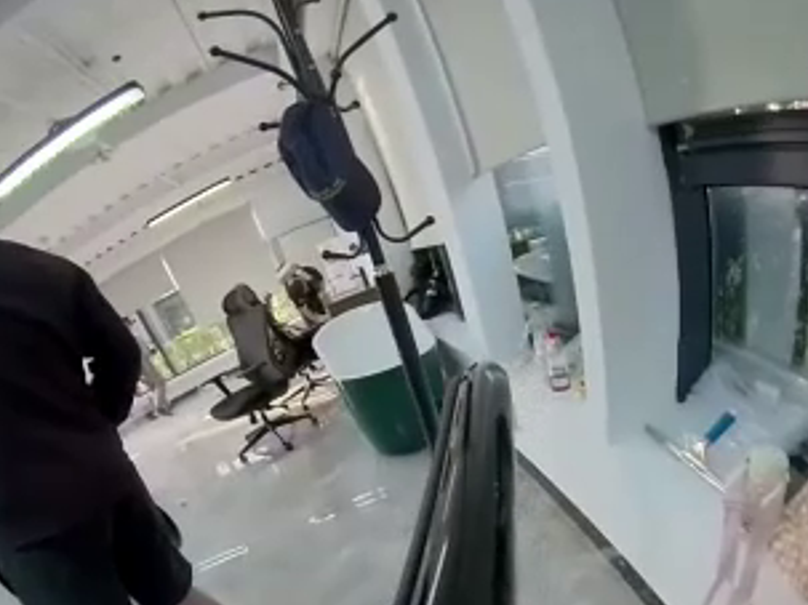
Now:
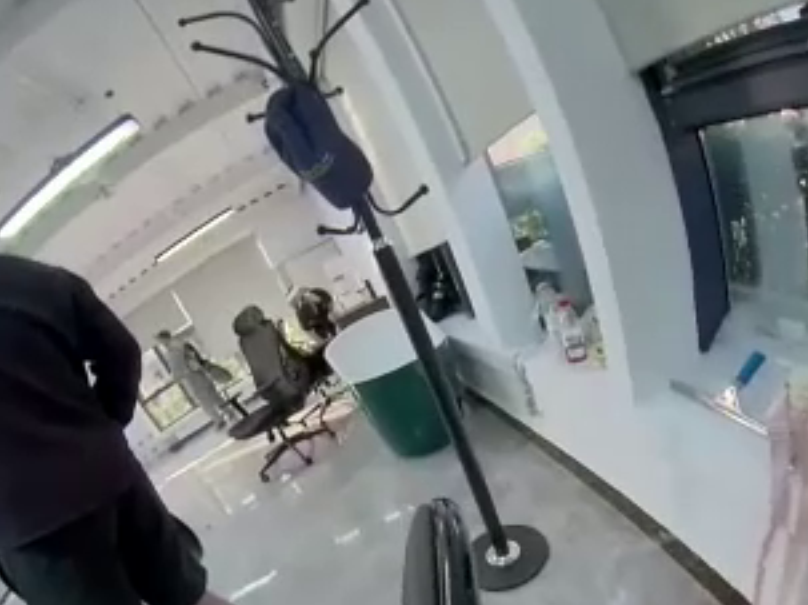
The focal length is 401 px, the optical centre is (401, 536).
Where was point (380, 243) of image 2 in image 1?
[382, 270]
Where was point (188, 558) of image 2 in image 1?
[176, 557]
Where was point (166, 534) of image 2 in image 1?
[158, 537]
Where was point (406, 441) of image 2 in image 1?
[387, 437]
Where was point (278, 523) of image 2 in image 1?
[256, 508]
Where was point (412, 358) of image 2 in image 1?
[397, 364]
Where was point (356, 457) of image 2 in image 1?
[336, 446]
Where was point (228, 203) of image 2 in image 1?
[226, 172]
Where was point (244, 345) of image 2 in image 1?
[231, 322]
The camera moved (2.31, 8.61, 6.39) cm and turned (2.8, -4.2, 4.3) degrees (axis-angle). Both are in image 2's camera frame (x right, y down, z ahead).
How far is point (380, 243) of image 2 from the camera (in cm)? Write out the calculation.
Match in image 1: (382, 270)
Lens distortion: too large to triangulate
Estimated depth ≈ 78.2 cm
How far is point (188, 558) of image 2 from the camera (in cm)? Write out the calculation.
Match in image 1: (176, 557)
Lens distortion: too large to triangulate
Estimated depth ≈ 95.7 cm
